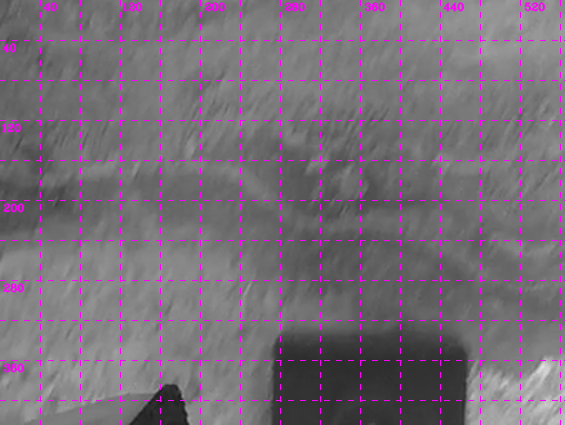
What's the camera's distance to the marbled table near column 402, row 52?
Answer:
approx. 12.7 centimeters
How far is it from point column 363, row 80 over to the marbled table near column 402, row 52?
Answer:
approx. 0.9 centimeters
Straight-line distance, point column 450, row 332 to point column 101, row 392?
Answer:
approx. 6.3 centimeters
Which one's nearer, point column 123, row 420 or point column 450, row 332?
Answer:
point column 123, row 420
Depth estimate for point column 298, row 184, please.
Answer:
approx. 13.0 centimeters
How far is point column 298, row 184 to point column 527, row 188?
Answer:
approx. 4.1 centimeters
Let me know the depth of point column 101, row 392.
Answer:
approx. 13.5 centimeters
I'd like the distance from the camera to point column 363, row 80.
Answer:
approx. 12.8 centimeters
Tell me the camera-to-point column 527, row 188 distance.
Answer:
approx. 12.6 centimeters
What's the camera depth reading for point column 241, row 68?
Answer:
approx. 13.0 centimeters
